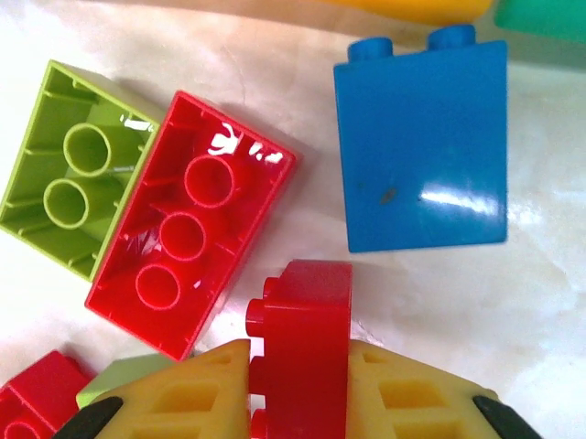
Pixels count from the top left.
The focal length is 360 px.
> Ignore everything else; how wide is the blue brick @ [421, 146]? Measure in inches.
1.2 inches.
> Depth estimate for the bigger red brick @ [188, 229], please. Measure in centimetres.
9.6 centimetres.
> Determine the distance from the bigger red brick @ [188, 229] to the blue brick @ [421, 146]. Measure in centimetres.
6.1 centimetres.
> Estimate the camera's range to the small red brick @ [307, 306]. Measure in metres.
0.081 metres.
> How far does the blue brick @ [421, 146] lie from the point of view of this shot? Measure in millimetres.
70 millimetres.
